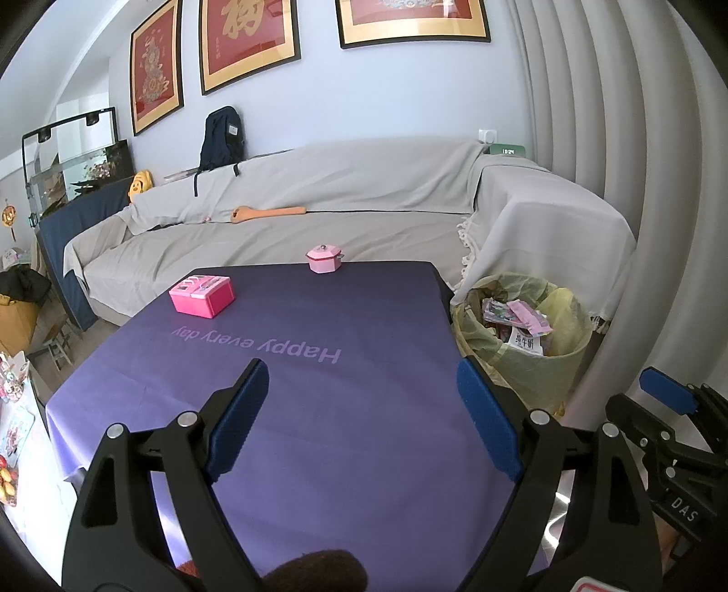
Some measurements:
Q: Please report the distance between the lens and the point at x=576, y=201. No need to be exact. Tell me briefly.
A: Approximately 379 millimeters.
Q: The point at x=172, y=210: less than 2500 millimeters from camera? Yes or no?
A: Yes
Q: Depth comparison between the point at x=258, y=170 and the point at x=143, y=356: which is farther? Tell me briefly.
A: The point at x=258, y=170.
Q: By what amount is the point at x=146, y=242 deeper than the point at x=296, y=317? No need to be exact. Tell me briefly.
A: 724 millimeters.
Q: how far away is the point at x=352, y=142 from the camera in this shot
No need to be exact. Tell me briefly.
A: 1024 millimeters, roughly.
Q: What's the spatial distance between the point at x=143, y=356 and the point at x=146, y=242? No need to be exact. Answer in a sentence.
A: It's about 1178 millimeters.
